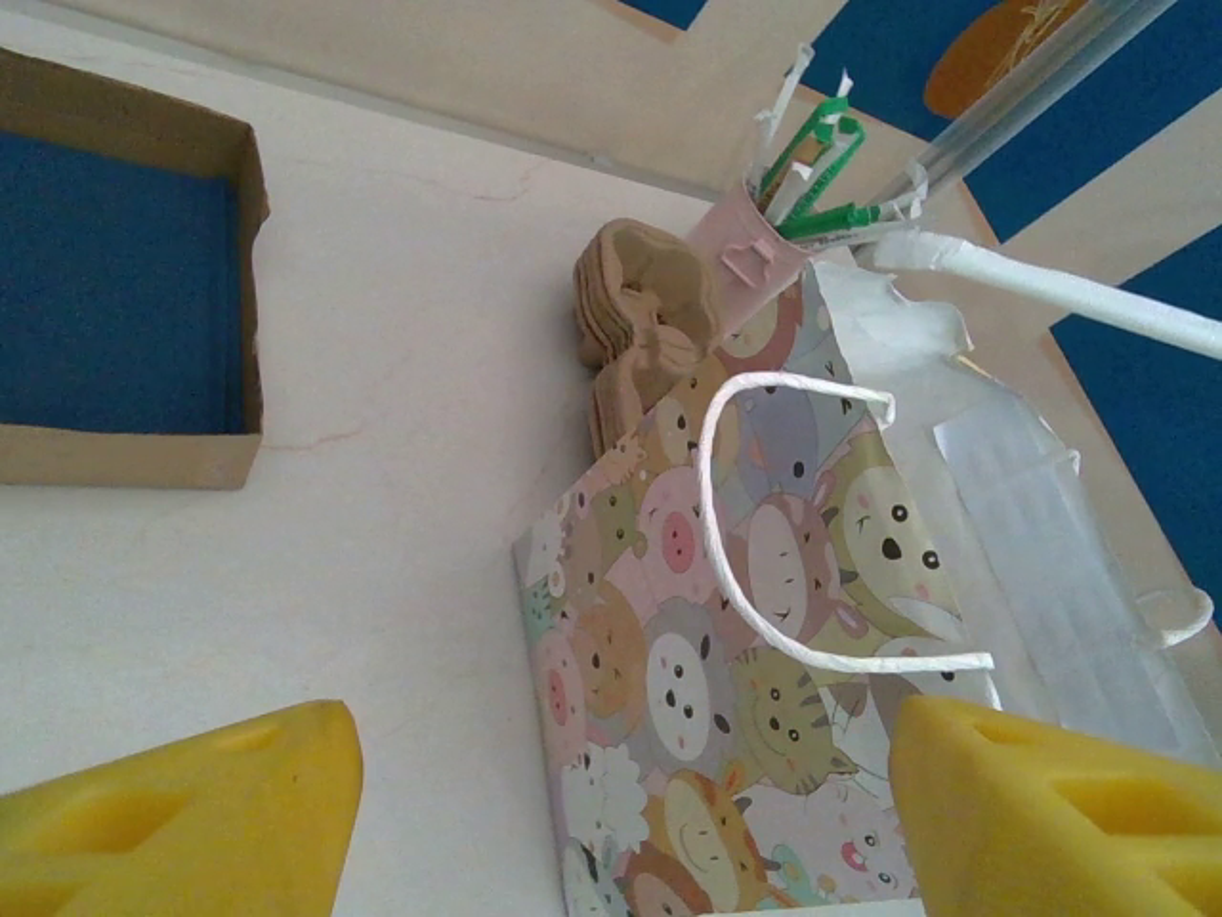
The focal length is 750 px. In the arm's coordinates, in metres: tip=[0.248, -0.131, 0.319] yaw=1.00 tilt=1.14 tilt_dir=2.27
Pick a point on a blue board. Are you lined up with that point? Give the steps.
Blue board: at (121, 291)
Where the gripper would land if it went straight down: (224, 898)
Gap right in the picture: about -0.127 m
Gap up in the picture: about 0.270 m
Picture right, in the arm's axes = (cos(yaw), sin(yaw)) = (cos(1.00), sin(1.00)) = (0.540, 0.841)
Picture up, in the arm's axes = (-sin(yaw), cos(yaw)) = (-0.841, 0.540)
Move = gap right * picture right + gap up * picture up = -0.127 * (0.540, 0.841) + 0.270 * (-0.841, 0.540) = (-0.296, 0.039) m
Goal = tip + move = (0.248, -0.131) + (-0.296, 0.039) = (-0.048, -0.092) m
Length of the move = sqrt((-0.296)^2 + 0.039^2) = 0.299 m
Lined up (within 0.02 m)? 0.299 >= 0.02, so no
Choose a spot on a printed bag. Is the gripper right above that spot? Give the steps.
Printed bag: at (718, 784)
Where the gripper would land if it went straight down: (224, 898)
Gap right in the picture: about 0.144 m
Gap up in the picture: about 0.034 m
Picture right, in the arm's axes = (cos(yaw), sin(yaw)) = (cos(1.00), sin(1.00)) = (0.540, 0.841)
Picture up, in the arm's axes = (-sin(yaw), cos(yaw)) = (-0.841, 0.540)
Move = gap right * picture right + gap up * picture up = 0.144 * (0.540, 0.841) + 0.034 * (-0.841, 0.540) = (0.049, 0.139) m
Goal = tip + move = (0.248, -0.131) + (0.049, 0.139) = (0.297, 0.008) m
Length of the move = sqrt(0.049^2 + 0.139^2) = 0.147 m
Lined up (within 0.02 m)? 0.147 >= 0.02, so no
